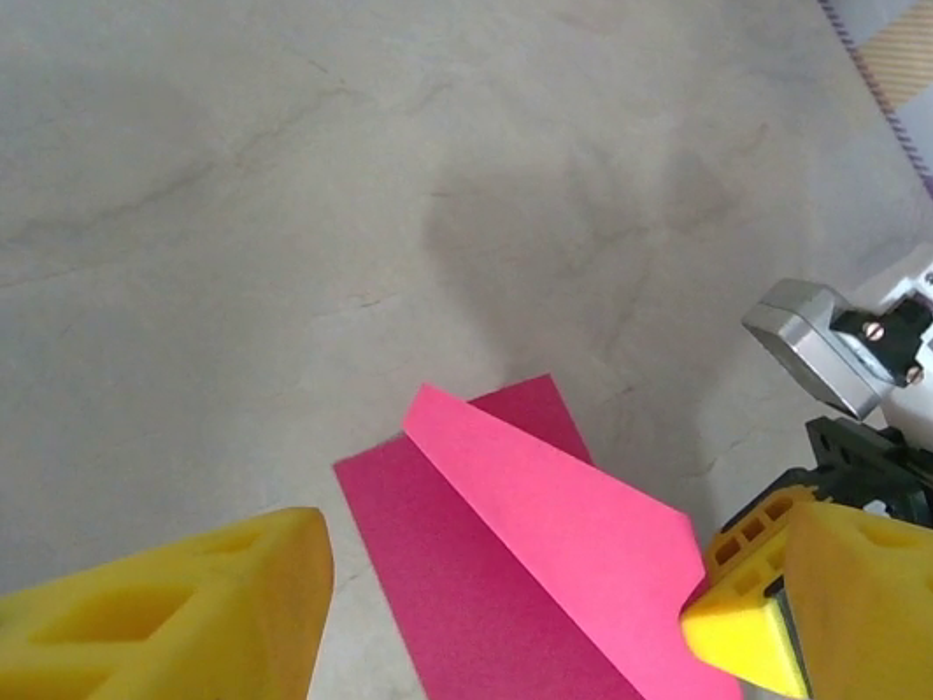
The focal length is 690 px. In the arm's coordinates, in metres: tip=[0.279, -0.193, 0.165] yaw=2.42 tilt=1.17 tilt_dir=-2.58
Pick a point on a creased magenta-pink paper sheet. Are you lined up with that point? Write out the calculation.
Creased magenta-pink paper sheet: at (535, 579)
Going straight down, the gripper lands at: (259, 664)
Error right in the picture ~ 0.089 m
Error up in the picture ~ 0.033 m
Picture right, in the arm's axes = (cos(yaw), sin(yaw)) = (cos(2.42), sin(2.42)) = (-0.751, 0.661)
Picture up, in the arm's axes = (-sin(yaw), cos(yaw)) = (-0.661, -0.751)
Move = error right * picture right + error up * picture up = 0.089 * (-0.751, 0.661) + 0.033 * (-0.661, -0.751) = (-0.089, 0.034) m
New position = tip + move = (0.279, -0.193) + (-0.089, 0.034) = (0.190, -0.159) m
Distance to move = sqrt((-0.089)**2 + 0.034**2) = 0.095 m
Lined up (within 0.02 m)? 0.095 >= 0.02, so no
